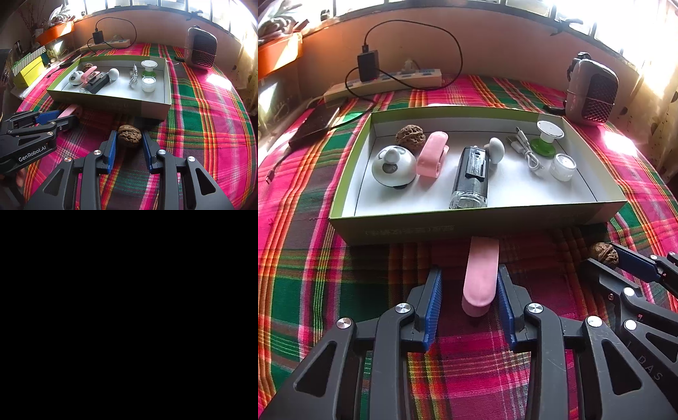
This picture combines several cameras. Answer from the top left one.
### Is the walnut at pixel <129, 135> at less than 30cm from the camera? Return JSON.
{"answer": true}

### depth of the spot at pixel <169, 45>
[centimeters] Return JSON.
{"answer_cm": 41.0}

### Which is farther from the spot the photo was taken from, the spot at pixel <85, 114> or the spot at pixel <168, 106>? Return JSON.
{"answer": "spot at pixel <85, 114>"}

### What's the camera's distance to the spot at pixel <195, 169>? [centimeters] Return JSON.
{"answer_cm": 5.1}

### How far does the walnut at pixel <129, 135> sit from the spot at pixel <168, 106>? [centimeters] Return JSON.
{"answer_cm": 5.9}

